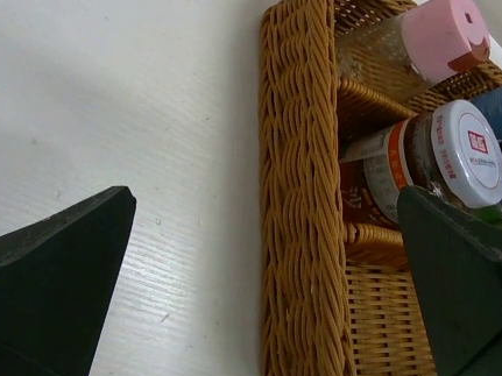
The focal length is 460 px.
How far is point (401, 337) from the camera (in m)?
0.30
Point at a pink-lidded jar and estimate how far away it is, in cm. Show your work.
Pixel: (401, 55)
Endpoints: (398, 15), (427, 87)
Span in pixels = √((427 - 398)² + (87 - 15)²) = 78 px
Real span ≈ 4.7 cm
Depth = focal length × real span / span in pixels = 460 × 4.7 / 78 = 27.7 cm
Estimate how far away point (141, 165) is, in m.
0.23
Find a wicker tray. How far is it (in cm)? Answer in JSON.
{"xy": [347, 354], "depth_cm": 19.9}
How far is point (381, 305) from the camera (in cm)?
30.1
